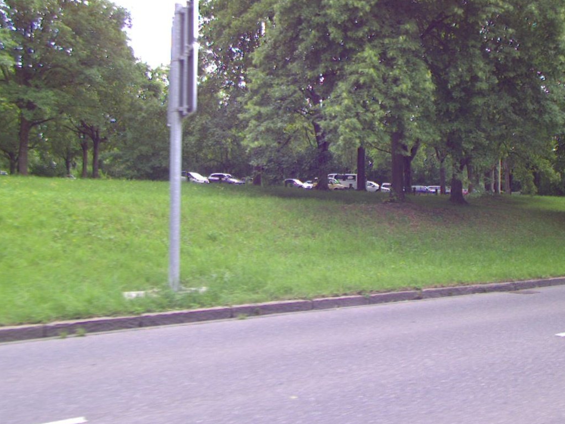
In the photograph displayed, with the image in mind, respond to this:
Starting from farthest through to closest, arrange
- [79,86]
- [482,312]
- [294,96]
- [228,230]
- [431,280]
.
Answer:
[79,86]
[294,96]
[228,230]
[431,280]
[482,312]

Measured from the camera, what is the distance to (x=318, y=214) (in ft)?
49.7

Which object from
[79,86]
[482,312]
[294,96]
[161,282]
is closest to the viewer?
[482,312]

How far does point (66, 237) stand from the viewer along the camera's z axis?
35.7ft

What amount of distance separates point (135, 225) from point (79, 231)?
129 centimetres

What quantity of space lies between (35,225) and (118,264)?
8.11ft

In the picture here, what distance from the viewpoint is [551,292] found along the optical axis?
9.80 meters

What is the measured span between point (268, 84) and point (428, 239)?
685 cm

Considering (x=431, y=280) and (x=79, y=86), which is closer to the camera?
(x=431, y=280)

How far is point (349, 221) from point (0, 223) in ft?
27.7

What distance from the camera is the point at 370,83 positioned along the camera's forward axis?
45.4 feet

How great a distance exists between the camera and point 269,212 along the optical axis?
1443 cm

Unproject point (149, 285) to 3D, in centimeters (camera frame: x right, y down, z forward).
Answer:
(-217, 115, 904)

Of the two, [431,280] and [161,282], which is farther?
[431,280]

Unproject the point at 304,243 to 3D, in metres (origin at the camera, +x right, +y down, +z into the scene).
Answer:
(0.52, 0.70, 12.77)

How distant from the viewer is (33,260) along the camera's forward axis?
9516mm

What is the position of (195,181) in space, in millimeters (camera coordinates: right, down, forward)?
(-4083, -1359, 25974)

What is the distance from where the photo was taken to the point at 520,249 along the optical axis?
1428 centimetres

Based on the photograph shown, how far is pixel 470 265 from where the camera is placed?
448 inches

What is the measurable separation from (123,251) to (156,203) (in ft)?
10.6

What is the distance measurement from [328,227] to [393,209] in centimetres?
351

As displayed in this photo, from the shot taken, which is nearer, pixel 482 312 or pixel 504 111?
pixel 482 312

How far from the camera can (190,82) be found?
8489 mm
